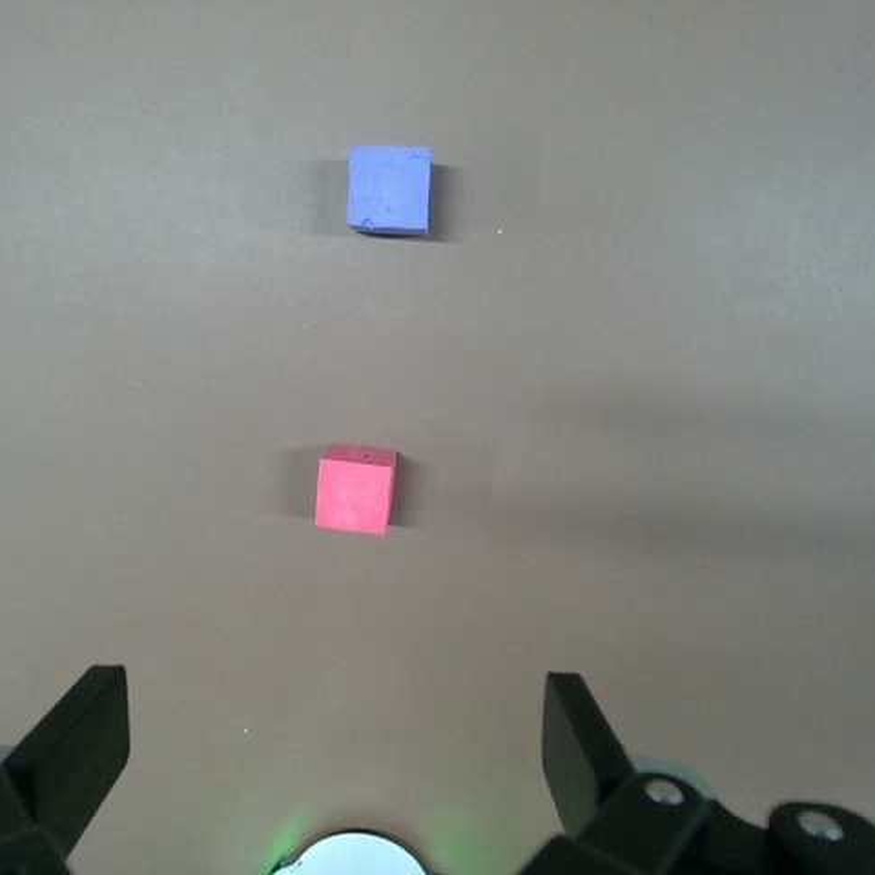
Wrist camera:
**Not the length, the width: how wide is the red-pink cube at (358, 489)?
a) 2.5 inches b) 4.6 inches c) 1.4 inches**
a)

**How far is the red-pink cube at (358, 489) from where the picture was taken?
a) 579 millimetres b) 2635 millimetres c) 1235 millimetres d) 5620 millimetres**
a)

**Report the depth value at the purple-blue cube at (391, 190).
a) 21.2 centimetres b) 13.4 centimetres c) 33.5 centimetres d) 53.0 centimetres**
d)

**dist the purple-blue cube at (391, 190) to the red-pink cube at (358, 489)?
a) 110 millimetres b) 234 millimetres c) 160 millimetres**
b)

